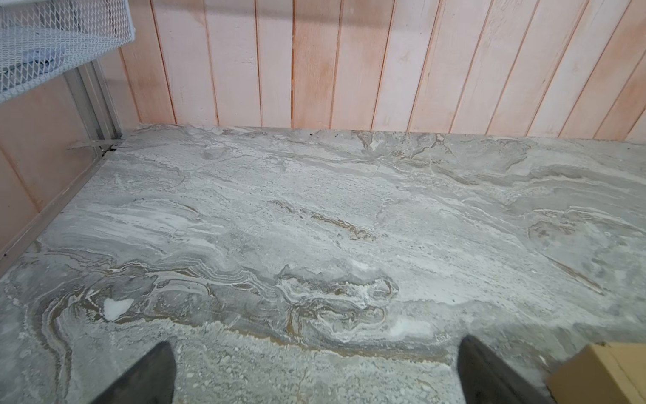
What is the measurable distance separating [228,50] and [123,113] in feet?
0.63

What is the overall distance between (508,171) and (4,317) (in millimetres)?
563

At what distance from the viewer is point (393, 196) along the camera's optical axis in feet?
1.16

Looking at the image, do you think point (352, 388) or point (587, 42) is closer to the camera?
point (352, 388)

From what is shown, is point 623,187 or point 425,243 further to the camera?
point 623,187

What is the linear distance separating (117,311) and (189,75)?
326 millimetres

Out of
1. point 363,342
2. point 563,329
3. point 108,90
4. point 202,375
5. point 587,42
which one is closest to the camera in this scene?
point 202,375

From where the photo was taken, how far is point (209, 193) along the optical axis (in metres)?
0.33

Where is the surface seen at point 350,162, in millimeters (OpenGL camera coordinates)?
(38, 52, -404)

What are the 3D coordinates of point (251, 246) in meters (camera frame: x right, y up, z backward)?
(-0.069, -0.040, -0.275)

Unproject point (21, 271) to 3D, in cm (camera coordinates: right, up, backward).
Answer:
(-25.3, -5.4, -23.5)

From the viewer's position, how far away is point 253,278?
250 mm

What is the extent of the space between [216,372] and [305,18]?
402 mm

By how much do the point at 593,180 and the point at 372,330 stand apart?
0.42m

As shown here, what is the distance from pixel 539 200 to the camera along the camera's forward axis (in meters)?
0.38

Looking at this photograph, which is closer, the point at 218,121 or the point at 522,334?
the point at 522,334

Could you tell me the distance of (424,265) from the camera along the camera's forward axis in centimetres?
27.8

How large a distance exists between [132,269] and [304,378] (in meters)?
0.17

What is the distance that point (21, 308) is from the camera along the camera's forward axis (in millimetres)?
212

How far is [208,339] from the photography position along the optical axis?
0.21 meters

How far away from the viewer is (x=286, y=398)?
0.19 m

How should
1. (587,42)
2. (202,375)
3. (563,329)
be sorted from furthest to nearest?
1. (587,42)
2. (563,329)
3. (202,375)

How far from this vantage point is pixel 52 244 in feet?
0.84
